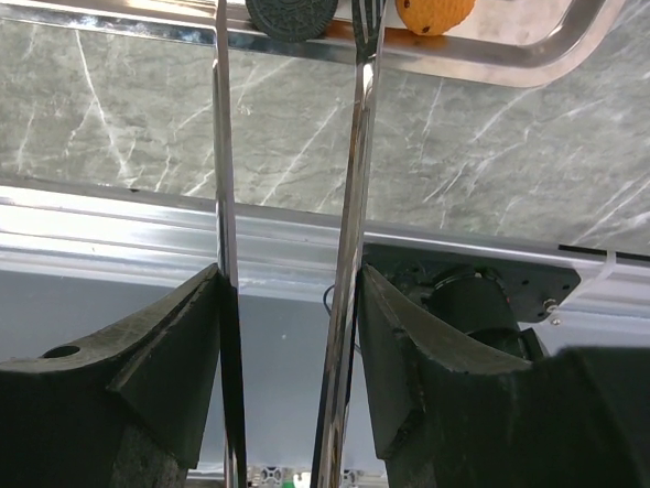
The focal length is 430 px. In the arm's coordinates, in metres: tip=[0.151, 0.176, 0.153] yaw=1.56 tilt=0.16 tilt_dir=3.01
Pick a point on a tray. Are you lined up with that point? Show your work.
Tray: pixel (543, 13)
Spot straight below the gripper: (294, 93)
Gap right in the picture ≈ 0.136 m
Gap up in the picture ≈ 0.044 m
Picture right, in the arm's axes = (cos(yaw), sin(yaw)) = (cos(1.56), sin(1.56)) = (0.011, 1.000)
Picture up, in the arm's axes = (-sin(yaw), cos(yaw)) = (-1.000, 0.011)
Move = gap right · picture right + gap up · picture up = 0.136 · (0.011, 1.000) + 0.044 · (-1.000, 0.011) = (-0.043, 0.136) m
New position = tip + move = (0.151, 0.176) + (-0.043, 0.136) = (0.108, 0.312) m
Distance to move = √((-0.043)² + 0.136²) = 0.143 m
Lined up (within 0.02 m)? 0.143 ≥ 0.02, so no
